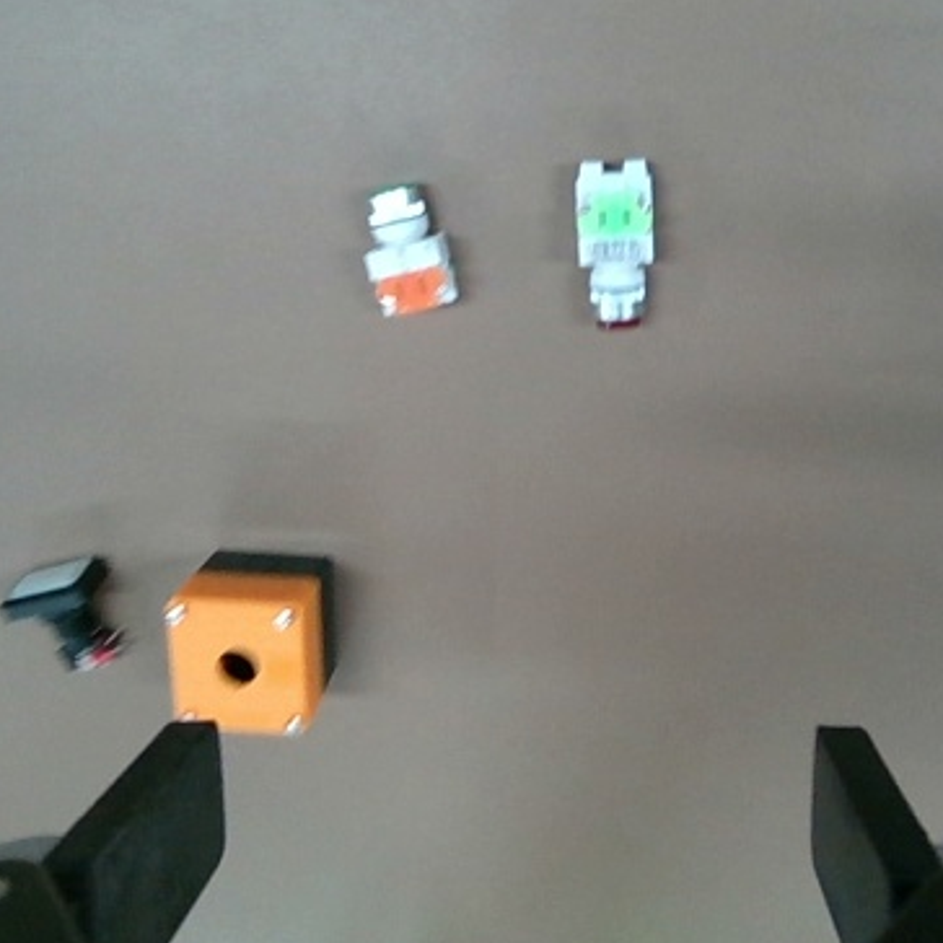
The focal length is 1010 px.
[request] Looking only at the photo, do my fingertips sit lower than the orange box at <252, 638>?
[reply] yes
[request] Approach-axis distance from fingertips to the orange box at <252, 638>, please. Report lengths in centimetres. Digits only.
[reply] 35.4
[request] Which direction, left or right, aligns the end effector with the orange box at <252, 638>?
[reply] left
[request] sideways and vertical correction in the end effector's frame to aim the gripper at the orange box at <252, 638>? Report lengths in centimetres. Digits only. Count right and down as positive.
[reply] (-16.3, 9.3)
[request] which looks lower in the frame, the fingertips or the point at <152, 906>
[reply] the point at <152, 906>
